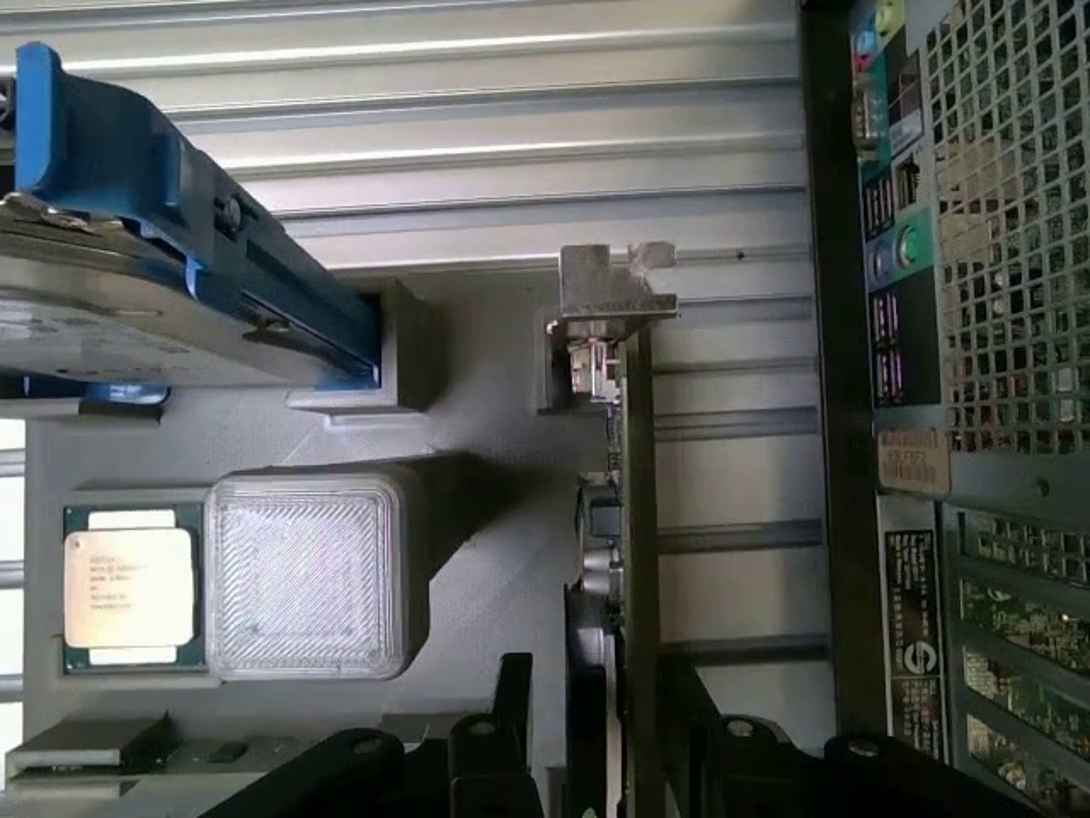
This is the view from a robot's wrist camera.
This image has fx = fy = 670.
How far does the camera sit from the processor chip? 214 mm.
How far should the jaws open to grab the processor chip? Around 42 mm across.
